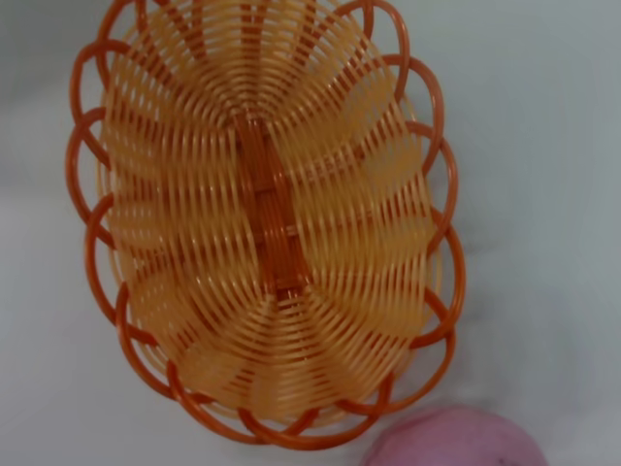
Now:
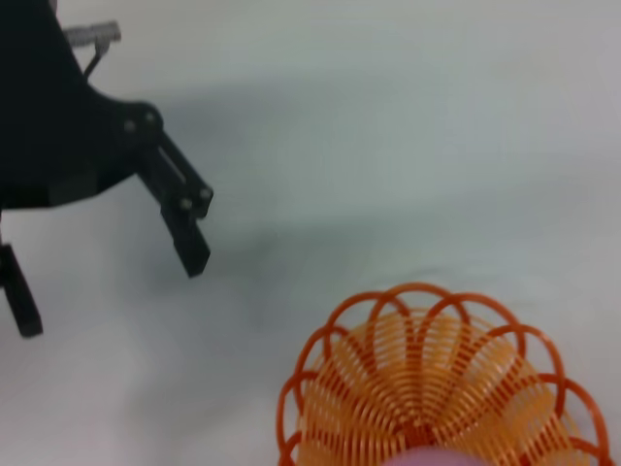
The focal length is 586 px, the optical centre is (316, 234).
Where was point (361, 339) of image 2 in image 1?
[186, 13]
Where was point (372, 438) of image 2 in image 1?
[197, 132]
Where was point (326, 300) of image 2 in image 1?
out of view
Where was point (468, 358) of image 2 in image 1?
[311, 44]
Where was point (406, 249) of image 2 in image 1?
out of view
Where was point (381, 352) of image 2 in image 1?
[212, 35]
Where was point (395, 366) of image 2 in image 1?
[228, 53]
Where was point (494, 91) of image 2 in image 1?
out of view
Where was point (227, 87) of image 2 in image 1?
out of view
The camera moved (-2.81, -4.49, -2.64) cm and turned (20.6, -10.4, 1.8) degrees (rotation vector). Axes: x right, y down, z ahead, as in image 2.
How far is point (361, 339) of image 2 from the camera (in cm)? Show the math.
In image 1: (186, 13)
Lens distortion: small
With the camera's turn undone = (186, 13) rotated by (-20.6, 10.4, -1.8) degrees = (297, 238)
Shift in y = 238 - 339 = -101 px
Pixels from centre = 238 - 234 = 4 px
Depth = (focal length · move down - pixels from centre · move ahead) / shift = (586 · (-4.49) - 4 · (-2.64)) / (-101) = (-2631.14 - (-10.56)) / (-101) = -2620.58 / (-101) = 25.9 cm
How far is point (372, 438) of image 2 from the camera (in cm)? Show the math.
In image 1: (197, 132)
Lens distortion: small
With the camera's turn undone = (197, 132) rotated by (-20.6, 10.4, -1.8) degrees = (306, 348)
Shift in y = 348 - 438 = -90 px
Pixels from centre = 348 - 234 = 114 px
Depth = (focal length · move down - pixels from centre · move ahead) / shift = (586 · (-4.49) - 114 · (-2.64)) / (-90) = (-2631.14 - (-300.96)) / (-90) = -2330.18 / (-90) = 25.9 cm
